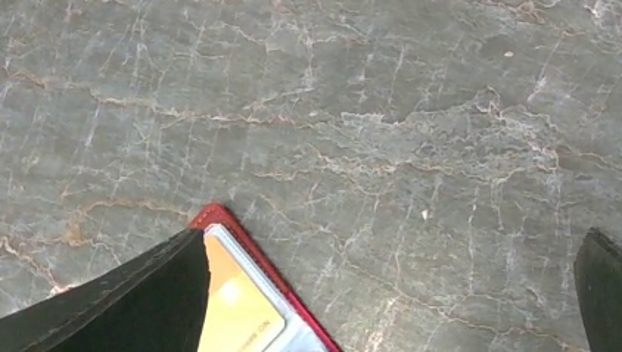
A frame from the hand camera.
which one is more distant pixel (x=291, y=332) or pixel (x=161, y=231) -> Pixel (x=161, y=231)
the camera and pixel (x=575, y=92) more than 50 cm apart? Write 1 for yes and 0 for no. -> 0
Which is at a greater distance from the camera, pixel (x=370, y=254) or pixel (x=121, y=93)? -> Pixel (x=121, y=93)
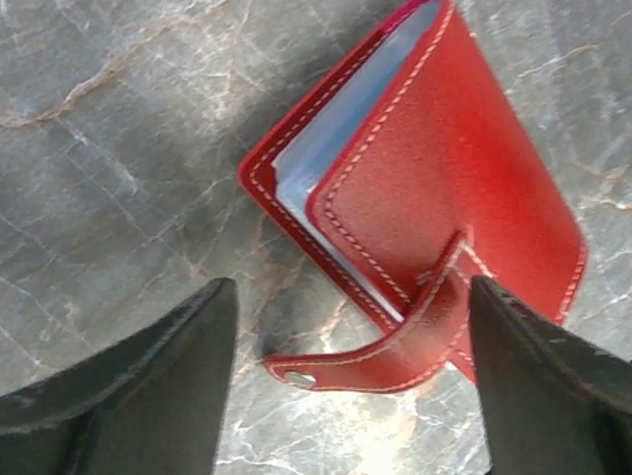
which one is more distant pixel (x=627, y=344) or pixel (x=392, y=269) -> Pixel (x=627, y=344)
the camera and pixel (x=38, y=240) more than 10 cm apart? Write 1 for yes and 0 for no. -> 1
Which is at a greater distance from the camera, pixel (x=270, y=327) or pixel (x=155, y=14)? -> Pixel (x=270, y=327)
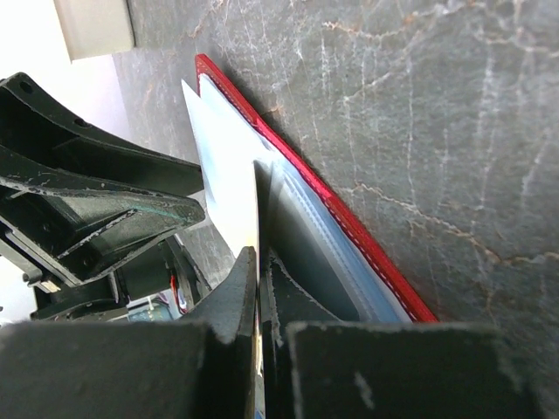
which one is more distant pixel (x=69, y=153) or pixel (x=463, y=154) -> Pixel (x=69, y=153)
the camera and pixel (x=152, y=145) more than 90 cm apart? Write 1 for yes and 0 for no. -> 0
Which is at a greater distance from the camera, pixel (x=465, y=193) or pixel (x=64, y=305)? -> Pixel (x=64, y=305)
